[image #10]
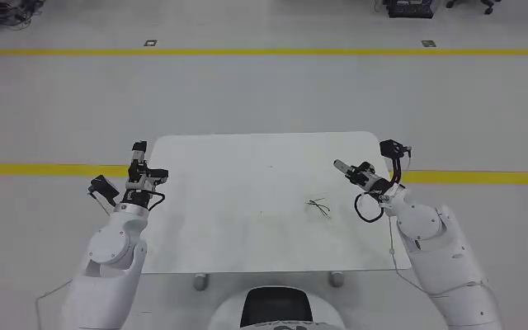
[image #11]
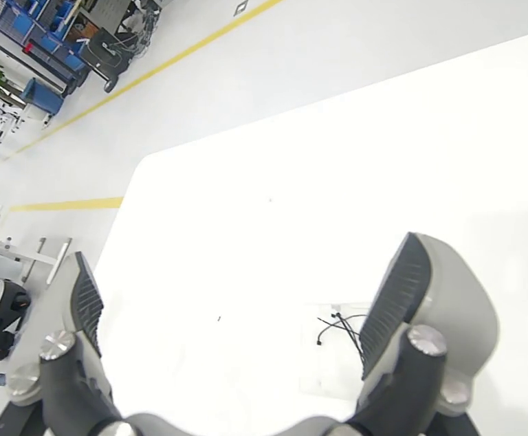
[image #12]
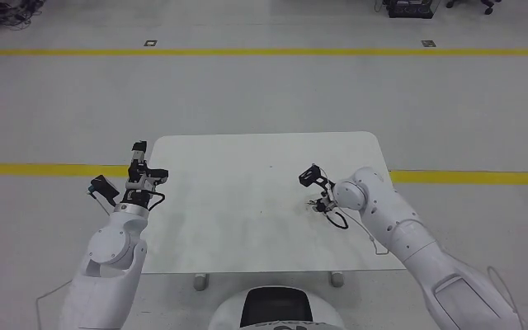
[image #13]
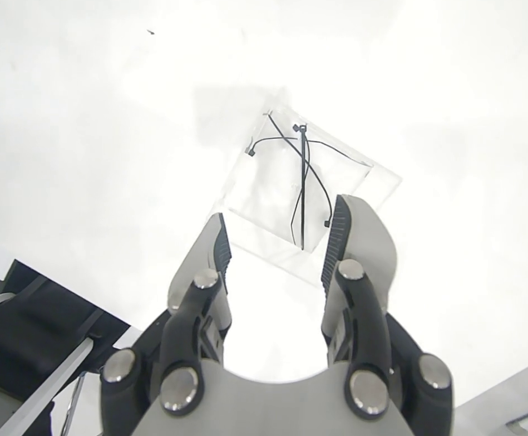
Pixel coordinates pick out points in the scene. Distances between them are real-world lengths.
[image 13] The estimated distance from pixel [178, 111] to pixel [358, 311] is seventeen centimetres.
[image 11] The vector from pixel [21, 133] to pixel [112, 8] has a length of two hundred ninety-nine centimetres.
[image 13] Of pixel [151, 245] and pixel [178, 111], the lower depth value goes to pixel [178, 111].
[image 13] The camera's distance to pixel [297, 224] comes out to twenty centimetres.
